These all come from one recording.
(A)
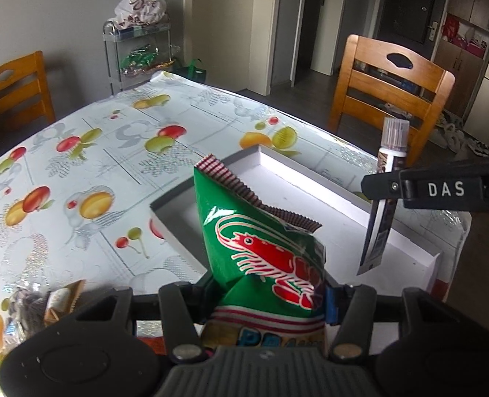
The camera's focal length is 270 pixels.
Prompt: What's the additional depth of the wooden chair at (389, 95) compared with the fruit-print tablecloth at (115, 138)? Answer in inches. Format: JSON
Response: {"value_in": 14.3}

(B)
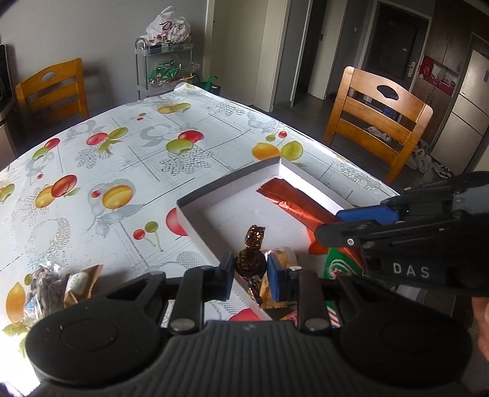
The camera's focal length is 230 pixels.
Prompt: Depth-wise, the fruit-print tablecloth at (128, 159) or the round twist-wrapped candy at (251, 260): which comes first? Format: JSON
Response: {"value": "round twist-wrapped candy"}

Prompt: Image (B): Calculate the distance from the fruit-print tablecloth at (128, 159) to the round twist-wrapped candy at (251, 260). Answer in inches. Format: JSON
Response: {"value_in": 13.7}

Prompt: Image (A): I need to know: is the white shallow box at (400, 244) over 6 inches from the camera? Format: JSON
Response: {"value": true}

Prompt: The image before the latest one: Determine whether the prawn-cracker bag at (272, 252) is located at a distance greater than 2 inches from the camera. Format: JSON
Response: {"value": true}

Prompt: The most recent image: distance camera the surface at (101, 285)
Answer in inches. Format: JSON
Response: {"value_in": 8.6}

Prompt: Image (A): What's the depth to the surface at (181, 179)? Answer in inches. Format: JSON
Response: {"value_in": 15.5}

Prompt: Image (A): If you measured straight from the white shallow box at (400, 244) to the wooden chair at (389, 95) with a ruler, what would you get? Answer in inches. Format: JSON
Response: {"value_in": 30.8}

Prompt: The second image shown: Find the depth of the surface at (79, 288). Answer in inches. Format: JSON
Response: {"value_in": 7.1}

